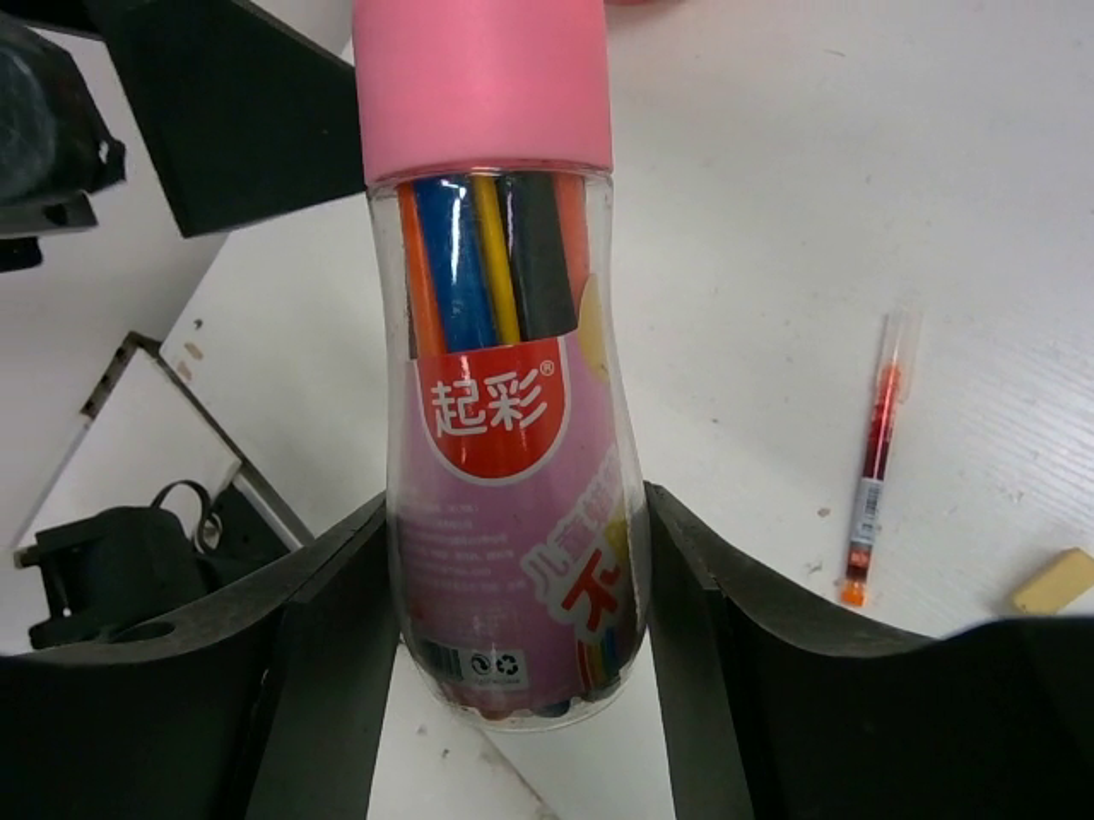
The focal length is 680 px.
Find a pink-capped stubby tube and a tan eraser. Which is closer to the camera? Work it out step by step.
Pink-capped stubby tube: at (518, 525), depth ≈ 10.7 cm
Tan eraser: at (1065, 579), depth ≈ 25.8 cm
Comparison: 10.7 < 25.8
Answer: pink-capped stubby tube
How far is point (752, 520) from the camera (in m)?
0.335
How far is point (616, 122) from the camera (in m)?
0.428
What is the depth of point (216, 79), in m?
0.159
